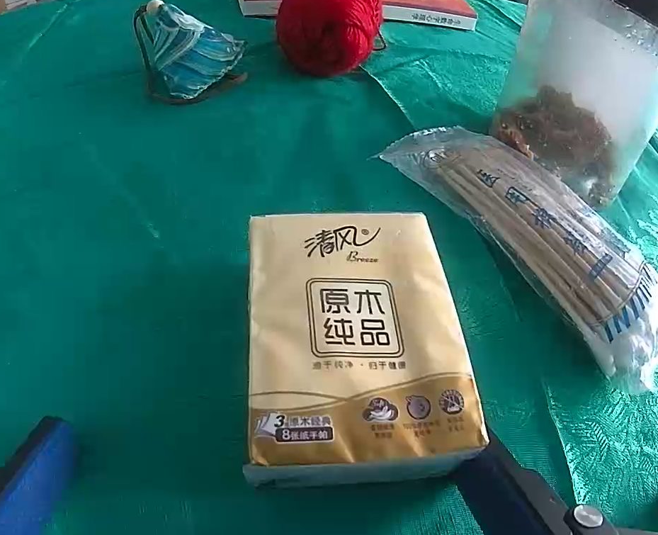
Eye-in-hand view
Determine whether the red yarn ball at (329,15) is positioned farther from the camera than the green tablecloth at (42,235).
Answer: Yes
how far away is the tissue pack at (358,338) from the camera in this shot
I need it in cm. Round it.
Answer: I'd say 10 cm.
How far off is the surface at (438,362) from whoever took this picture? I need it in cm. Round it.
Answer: Somewhere near 10 cm.
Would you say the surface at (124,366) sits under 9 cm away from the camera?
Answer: No
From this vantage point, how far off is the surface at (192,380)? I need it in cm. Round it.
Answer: It's about 12 cm away.
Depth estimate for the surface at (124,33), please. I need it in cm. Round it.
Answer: 28 cm from the camera.
